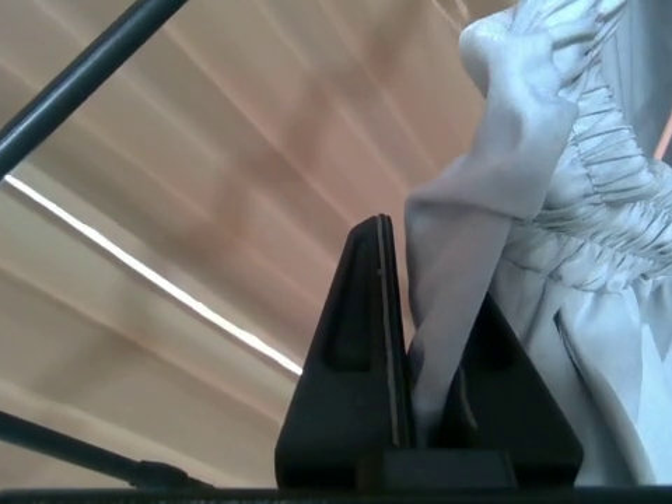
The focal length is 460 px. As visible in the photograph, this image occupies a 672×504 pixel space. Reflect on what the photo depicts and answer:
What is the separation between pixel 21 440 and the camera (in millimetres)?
379

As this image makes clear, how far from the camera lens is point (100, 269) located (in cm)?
57.2

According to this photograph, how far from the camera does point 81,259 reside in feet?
1.835

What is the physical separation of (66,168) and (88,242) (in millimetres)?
88

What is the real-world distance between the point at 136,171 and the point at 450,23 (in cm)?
48.5

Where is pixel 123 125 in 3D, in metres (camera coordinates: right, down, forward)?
(-0.238, -0.144, 0.529)

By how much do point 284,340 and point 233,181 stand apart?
0.269m

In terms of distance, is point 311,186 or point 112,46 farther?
point 311,186

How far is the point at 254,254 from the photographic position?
2.151ft

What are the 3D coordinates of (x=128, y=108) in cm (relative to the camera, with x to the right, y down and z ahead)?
(-23.2, -16.2, 52.5)

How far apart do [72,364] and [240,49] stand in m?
0.452

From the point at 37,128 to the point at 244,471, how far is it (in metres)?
0.667

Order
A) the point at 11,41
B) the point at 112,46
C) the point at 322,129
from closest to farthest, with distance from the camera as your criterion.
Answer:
the point at 112,46
the point at 11,41
the point at 322,129

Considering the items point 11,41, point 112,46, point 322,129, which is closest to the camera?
point 112,46

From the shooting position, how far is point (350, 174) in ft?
2.233

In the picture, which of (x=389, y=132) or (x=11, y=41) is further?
(x=389, y=132)

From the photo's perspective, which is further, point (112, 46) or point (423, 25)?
point (423, 25)

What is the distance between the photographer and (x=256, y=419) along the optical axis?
0.776 meters

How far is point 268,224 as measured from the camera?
25.59 inches

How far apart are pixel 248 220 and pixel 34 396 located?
0.351 meters

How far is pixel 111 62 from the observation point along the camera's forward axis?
0.349 m

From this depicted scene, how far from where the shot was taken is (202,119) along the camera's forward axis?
1.846 feet

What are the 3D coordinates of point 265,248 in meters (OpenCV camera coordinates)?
(-0.099, -0.006, 0.661)
